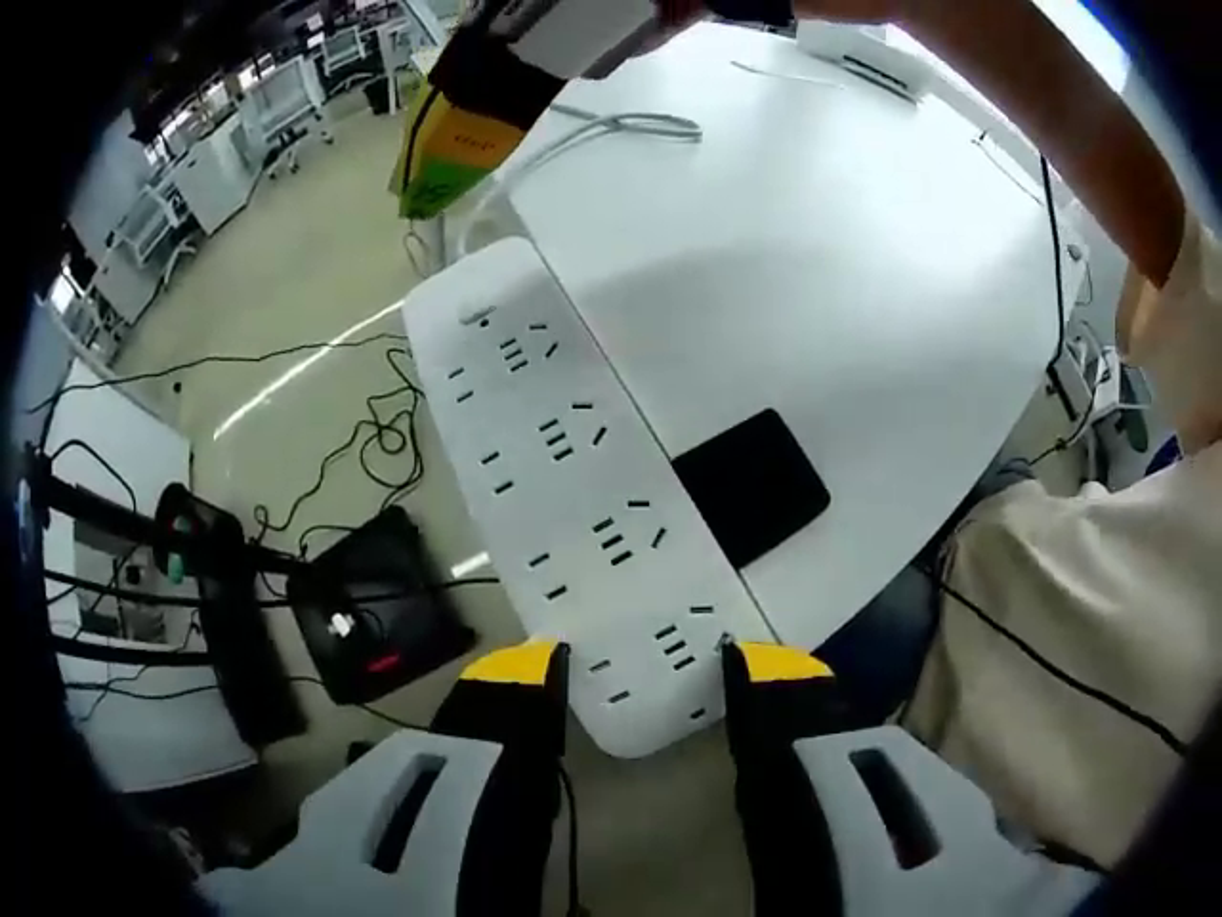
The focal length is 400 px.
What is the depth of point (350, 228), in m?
1.194
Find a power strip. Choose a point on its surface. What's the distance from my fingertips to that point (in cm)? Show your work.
Where the fingertips would meet: pixel (630, 612), depth: about 12.4 cm
Power strip: pixel (571, 514), depth: about 13.5 cm
Forward = object depth - fingertip depth = 13.5 - 12.4 = 1.1 cm
Right of the fingertips: about -2.0 cm
Down from the fingertips: about -3.1 cm
Straight-line distance = sqrt(forward^2 + right^2 + down^2) = sqrt(1.1^2 + (-2.0)^2 + (-3.1)^2) = 3.8 cm
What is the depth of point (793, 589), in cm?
14.4
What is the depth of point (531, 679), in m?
0.079
